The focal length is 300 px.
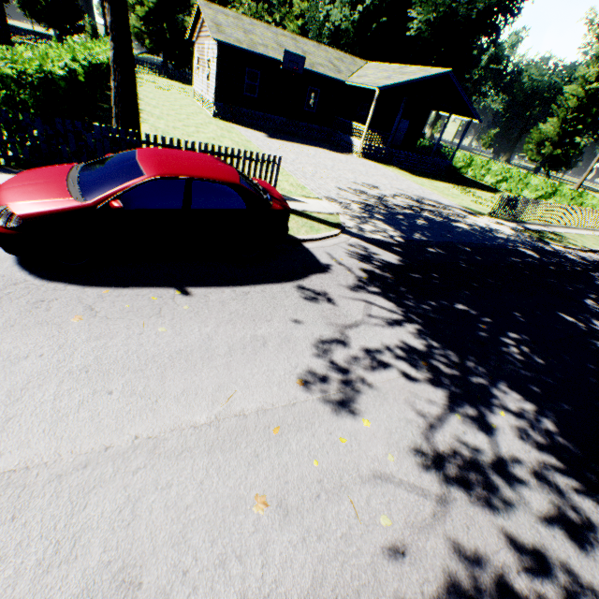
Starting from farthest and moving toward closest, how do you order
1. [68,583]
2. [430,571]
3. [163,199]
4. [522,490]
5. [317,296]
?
1. [317,296]
2. [163,199]
3. [522,490]
4. [430,571]
5. [68,583]

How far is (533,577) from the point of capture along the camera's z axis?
9.27ft

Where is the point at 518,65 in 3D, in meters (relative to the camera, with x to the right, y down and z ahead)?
(56.84, -60.47, 77.56)

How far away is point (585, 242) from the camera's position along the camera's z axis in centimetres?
1619

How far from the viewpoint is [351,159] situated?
70.8 feet

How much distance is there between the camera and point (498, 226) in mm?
14555

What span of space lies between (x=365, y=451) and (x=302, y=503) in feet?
3.14

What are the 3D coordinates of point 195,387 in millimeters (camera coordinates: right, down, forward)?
(-1261, 1069, 3619)

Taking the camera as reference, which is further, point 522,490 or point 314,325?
point 314,325

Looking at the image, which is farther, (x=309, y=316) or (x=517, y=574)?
(x=309, y=316)

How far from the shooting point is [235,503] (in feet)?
9.03

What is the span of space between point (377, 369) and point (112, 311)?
4.01 metres

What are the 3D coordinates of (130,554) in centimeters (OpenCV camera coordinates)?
(-131, 197, 231)

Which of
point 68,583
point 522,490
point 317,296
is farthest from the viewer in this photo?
point 317,296

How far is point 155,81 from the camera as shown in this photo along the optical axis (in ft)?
116

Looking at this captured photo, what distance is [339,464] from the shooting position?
129 inches

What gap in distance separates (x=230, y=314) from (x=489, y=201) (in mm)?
22498

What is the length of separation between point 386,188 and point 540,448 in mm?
14432

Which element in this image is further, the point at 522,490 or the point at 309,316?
the point at 309,316

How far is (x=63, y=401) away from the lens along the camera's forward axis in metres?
3.12

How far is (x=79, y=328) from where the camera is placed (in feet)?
12.9

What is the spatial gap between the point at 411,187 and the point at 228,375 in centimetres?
1785

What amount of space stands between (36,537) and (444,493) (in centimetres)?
372
